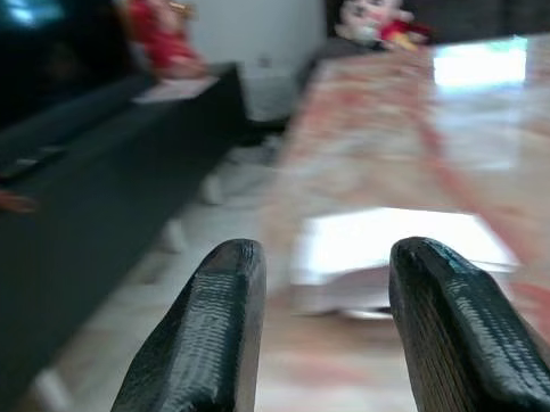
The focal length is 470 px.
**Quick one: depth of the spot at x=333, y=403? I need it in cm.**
20.3 centimetres

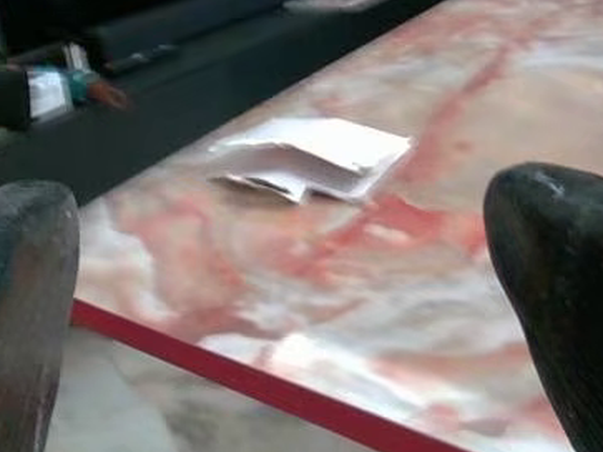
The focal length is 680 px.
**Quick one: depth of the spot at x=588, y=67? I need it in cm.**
57.2 centimetres

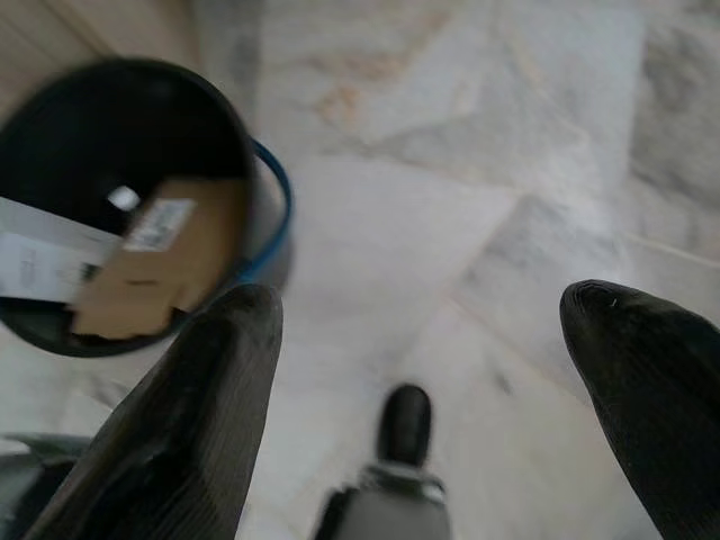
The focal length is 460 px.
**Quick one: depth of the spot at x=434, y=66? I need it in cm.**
69.0 centimetres

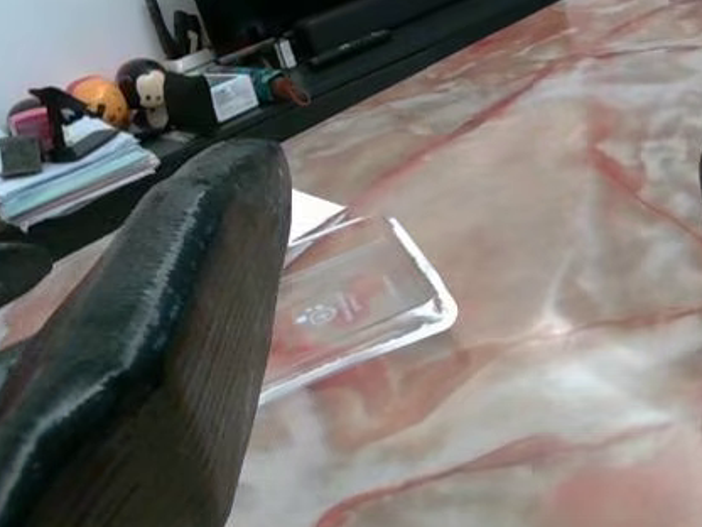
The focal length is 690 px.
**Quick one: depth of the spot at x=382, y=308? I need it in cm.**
31.5 centimetres

